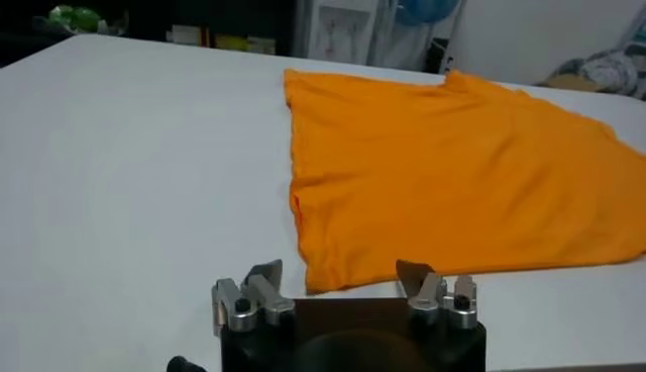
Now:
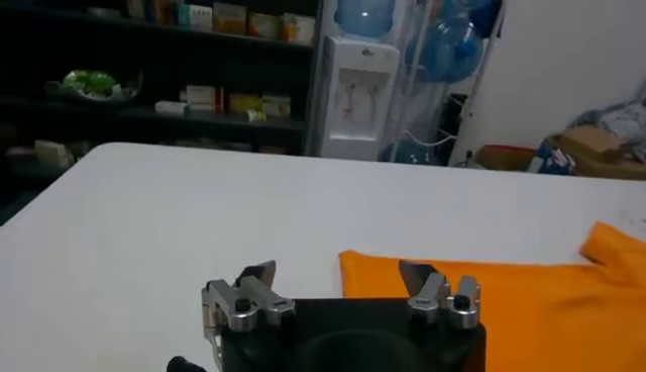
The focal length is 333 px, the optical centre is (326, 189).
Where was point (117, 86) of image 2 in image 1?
[102, 22]
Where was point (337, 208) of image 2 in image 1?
[279, 82]
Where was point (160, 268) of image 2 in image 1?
[125, 99]
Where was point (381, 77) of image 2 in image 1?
[360, 15]
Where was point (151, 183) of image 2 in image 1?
[123, 59]
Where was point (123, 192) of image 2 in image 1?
[99, 62]
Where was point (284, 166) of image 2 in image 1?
[241, 58]
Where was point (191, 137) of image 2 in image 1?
hidden
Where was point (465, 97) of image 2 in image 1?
[447, 41]
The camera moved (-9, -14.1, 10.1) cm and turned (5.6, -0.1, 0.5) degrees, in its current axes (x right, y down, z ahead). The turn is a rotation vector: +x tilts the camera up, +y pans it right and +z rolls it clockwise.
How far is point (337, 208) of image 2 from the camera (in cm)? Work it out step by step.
Match in image 1: (279, 82)
Lens distortion: small
With the camera's turn undone = (279, 82) rotated by (-5.6, 0.1, -0.5) degrees = (280, 117)
Shift in y = 117 - 208 = -91 px
Pixels from centre = 117 - 189 = -72 px
Depth = (focal length * move down - pixels from centre * move ahead) / shift = (333 * (-14.1) - (-72) * 10.1) / (-91) = (-4695.3 - (-727.2)) / (-91) = -3968.1 / (-91) = 43.6 cm
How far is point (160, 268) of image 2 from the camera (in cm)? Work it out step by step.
Match in image 1: (125, 99)
Lens distortion: small
With the camera's turn undone = (125, 99) rotated by (-5.6, 0.1, -0.5) degrees = (129, 135)
Shift in y = 135 - 268 = -133 px
Pixels from centre = 135 - 189 = -54 px
Depth = (focal length * move down - pixels from centre * move ahead) / shift = (333 * (-14.1) - (-54) * 10.1) / (-133) = (-4695.3 - (-545.4)) / (-133) = -4149.9 / (-133) = 31.2 cm
